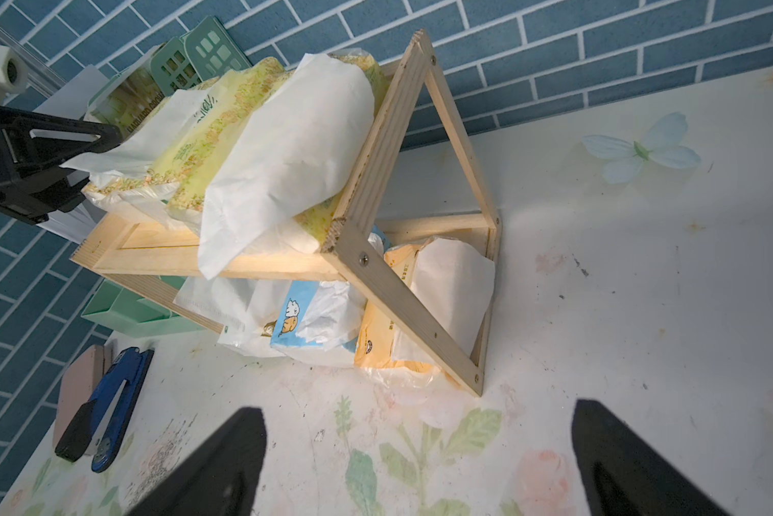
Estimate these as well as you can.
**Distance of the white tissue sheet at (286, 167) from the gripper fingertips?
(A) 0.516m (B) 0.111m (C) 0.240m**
B

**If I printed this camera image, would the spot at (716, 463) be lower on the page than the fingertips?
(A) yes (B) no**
A

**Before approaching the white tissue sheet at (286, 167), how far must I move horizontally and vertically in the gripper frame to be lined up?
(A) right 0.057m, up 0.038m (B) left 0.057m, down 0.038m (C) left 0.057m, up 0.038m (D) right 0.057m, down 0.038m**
C

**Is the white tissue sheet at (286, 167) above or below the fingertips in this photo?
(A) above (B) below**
A

